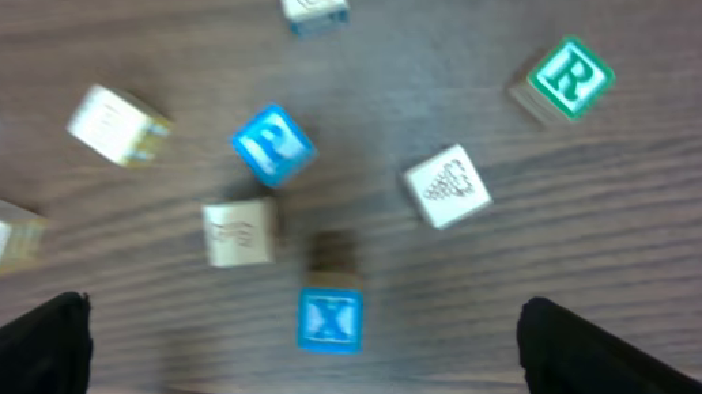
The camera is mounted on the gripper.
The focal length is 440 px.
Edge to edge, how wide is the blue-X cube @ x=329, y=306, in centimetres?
3.0 cm.
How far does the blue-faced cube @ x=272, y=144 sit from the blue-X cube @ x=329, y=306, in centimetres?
8.2 cm.
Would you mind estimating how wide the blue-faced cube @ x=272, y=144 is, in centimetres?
3.1 cm.
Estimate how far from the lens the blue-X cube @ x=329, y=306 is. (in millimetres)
210 mm.
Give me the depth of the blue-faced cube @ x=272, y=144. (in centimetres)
21.1 cm.
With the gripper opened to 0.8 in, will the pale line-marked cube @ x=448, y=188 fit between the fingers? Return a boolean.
False
